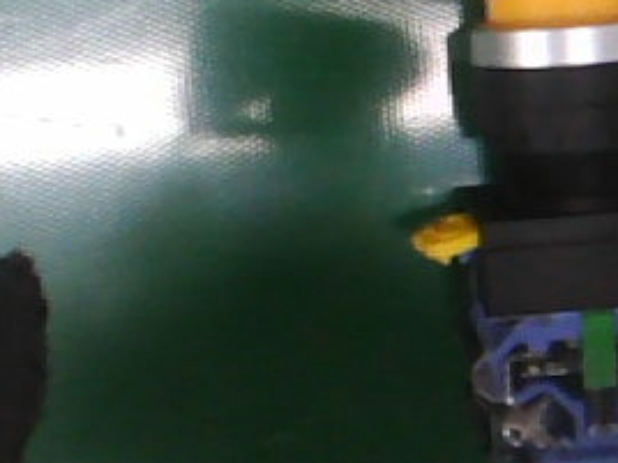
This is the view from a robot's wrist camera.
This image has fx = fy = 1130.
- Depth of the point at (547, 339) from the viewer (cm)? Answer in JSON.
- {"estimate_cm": 16.6}
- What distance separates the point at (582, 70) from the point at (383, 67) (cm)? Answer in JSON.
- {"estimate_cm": 3.8}
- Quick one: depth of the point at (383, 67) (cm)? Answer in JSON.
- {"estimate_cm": 18.6}
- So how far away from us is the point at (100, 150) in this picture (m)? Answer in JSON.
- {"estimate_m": 0.189}
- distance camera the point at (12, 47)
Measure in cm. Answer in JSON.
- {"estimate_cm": 18.7}
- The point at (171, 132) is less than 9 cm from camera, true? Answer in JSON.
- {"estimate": false}
